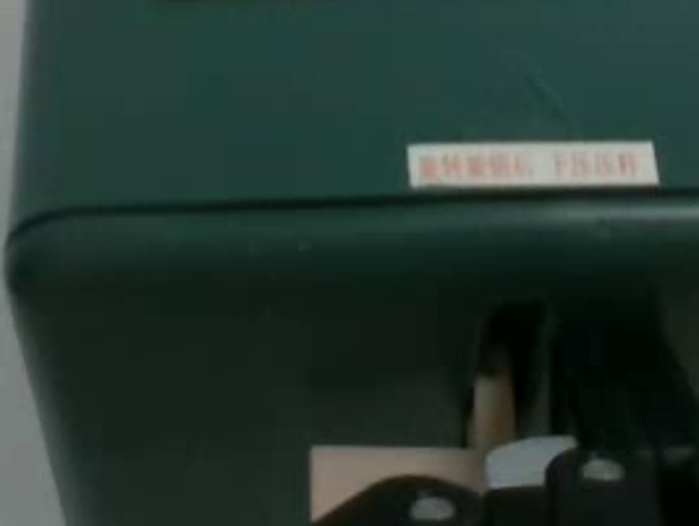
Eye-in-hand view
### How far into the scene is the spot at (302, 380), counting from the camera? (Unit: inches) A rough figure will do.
About 8 inches from the camera.

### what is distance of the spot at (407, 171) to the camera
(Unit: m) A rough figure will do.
Around 0.20 metres.

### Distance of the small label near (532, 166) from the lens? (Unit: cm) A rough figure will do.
Approximately 20 centimetres.

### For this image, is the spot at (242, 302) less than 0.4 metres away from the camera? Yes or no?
yes

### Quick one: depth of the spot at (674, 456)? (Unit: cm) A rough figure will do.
The depth is 16 centimetres.

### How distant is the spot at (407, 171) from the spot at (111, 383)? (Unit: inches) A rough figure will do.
approx 2 inches

